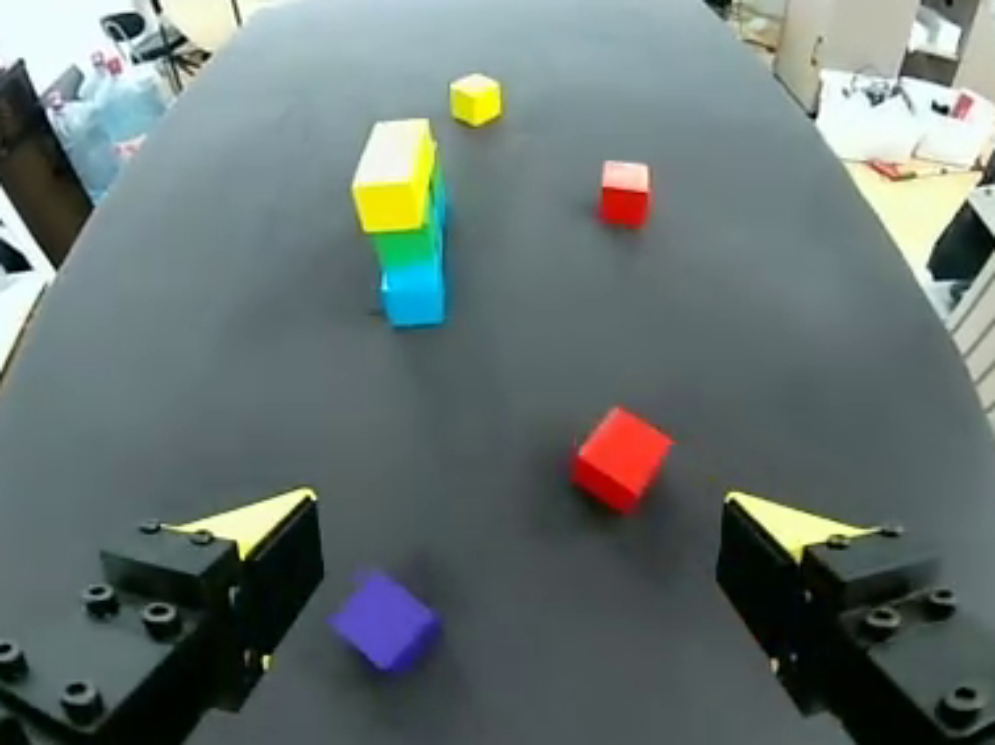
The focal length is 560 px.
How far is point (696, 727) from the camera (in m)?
0.168
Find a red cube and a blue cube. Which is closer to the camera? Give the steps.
Red cube: at (625, 451), depth: about 22.9 cm
Blue cube: at (414, 288), depth: about 29.4 cm
Comparison: 22.9 < 29.4
Closer to the camera: red cube
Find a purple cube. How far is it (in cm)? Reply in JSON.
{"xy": [382, 622], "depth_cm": 18.3}
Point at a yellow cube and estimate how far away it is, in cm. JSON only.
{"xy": [396, 167], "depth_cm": 26.6}
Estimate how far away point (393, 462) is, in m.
0.258
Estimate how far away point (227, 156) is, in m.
0.449
